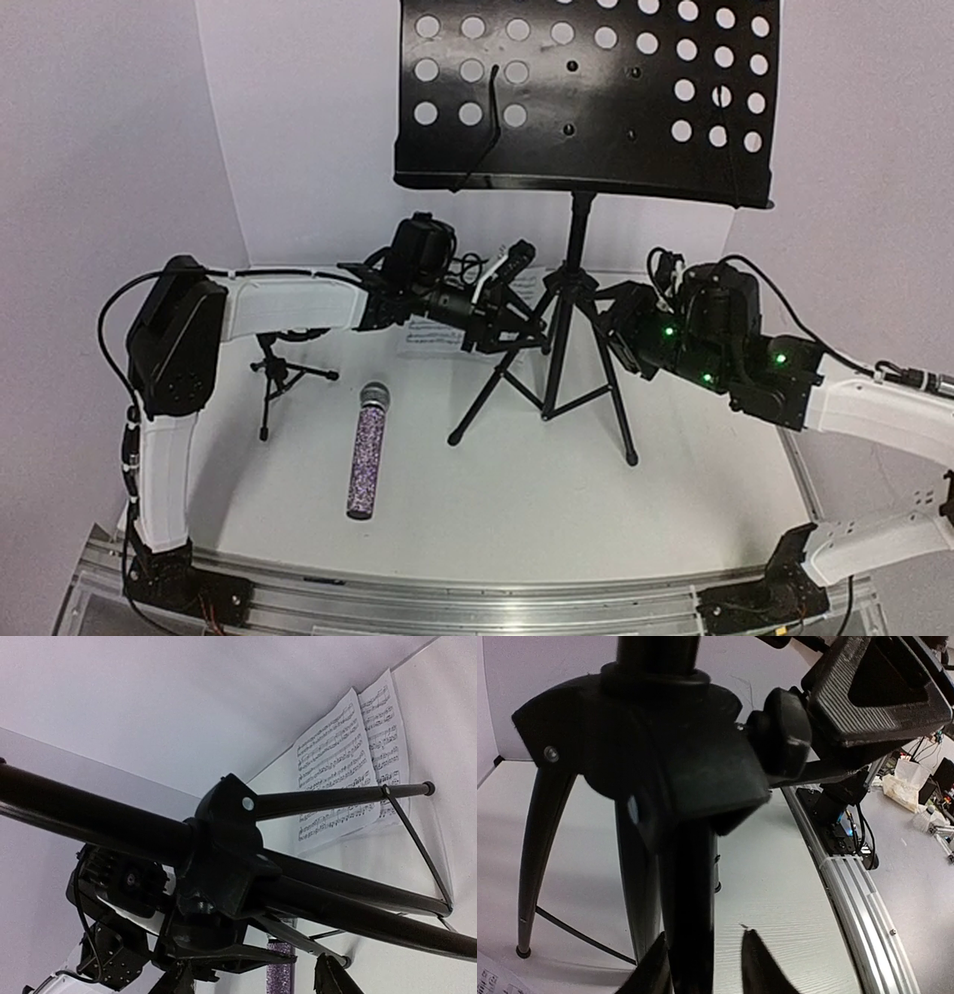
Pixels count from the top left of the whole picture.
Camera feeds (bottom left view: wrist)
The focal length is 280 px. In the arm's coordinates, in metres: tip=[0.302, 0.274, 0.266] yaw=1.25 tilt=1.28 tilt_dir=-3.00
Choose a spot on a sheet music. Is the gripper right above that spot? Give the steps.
Sheet music: pixel (346, 768)
Going straight down, the gripper lands at: (465, 951)
Error right in the picture ≈ -0.100 m
Error up in the picture ≈ 0.340 m
Picture right, in the arm's axes = (cos(yaw), sin(yaw)) = (cos(1.25), sin(1.25)) = (0.315, 0.949)
Picture up, in the arm's axes = (-sin(yaw), cos(yaw)) = (-0.949, 0.315)
Move = error right × picture right + error up × picture up = -0.100 × (0.315, 0.949) + 0.340 × (-0.949, 0.315) = (-0.354, 0.012) m
Goal = tip + move = (0.302, 0.274) + (-0.354, 0.012) = (-0.052, 0.286) m
Length of the move = √((-0.354)² + 0.012²) = 0.354 m
Lined up (within 0.02 m)? 0.354 ≥ 0.02, so no
